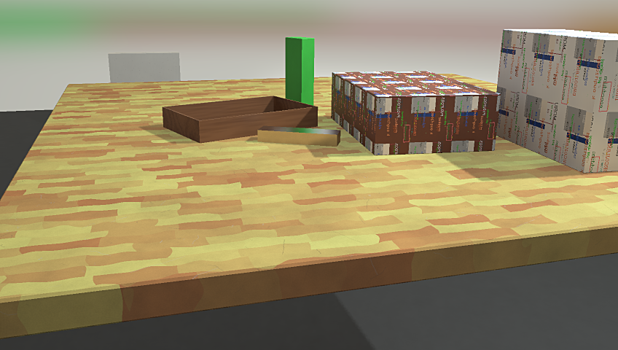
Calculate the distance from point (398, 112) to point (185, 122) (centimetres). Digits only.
30.4
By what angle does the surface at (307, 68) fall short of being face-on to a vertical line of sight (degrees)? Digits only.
90
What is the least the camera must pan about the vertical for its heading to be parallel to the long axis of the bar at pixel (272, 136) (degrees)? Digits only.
78
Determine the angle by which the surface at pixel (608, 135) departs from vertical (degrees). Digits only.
0
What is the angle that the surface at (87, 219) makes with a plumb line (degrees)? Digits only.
90
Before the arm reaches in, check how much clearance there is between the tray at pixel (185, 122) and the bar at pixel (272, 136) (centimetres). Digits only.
1.5
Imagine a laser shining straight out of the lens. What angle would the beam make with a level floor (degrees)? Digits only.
17
